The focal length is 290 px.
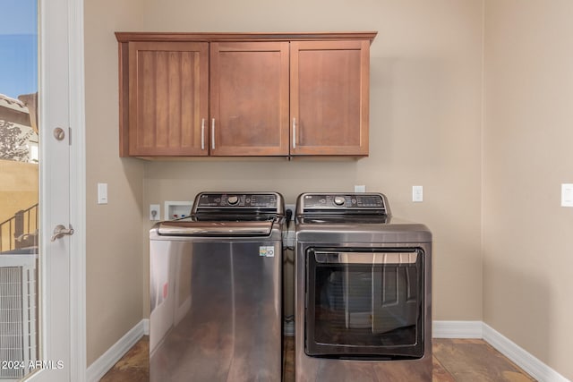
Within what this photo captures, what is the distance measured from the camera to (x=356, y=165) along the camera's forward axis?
2270 mm

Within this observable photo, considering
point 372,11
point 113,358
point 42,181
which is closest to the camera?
point 42,181

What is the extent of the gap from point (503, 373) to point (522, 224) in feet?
3.04

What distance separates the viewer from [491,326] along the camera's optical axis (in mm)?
2119

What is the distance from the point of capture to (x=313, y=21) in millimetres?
2242

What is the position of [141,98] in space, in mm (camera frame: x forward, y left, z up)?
(1932, 961, 613)

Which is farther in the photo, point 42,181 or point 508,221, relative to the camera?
point 508,221

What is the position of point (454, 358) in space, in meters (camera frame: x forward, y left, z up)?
(1.95, -1.13, -1.12)

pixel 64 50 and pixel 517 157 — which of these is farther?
pixel 517 157

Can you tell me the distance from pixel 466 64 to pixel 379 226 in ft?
5.38

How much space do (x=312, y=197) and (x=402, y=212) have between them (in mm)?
757

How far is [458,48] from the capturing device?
2229 millimetres

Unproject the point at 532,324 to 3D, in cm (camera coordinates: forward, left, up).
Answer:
(176, -149, -81)

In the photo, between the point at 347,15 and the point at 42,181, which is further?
the point at 347,15

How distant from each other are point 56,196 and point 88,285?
547 mm

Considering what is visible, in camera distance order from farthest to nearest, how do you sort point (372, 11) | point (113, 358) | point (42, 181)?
point (372, 11) → point (113, 358) → point (42, 181)

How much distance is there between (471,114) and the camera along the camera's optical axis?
223 centimetres

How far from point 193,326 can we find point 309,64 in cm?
170

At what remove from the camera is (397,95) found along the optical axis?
2.25 metres

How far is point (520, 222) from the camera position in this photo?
1861mm

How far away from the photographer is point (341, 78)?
6.23 feet

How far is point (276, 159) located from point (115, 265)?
51.6 inches

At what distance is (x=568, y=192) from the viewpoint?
1.55 meters
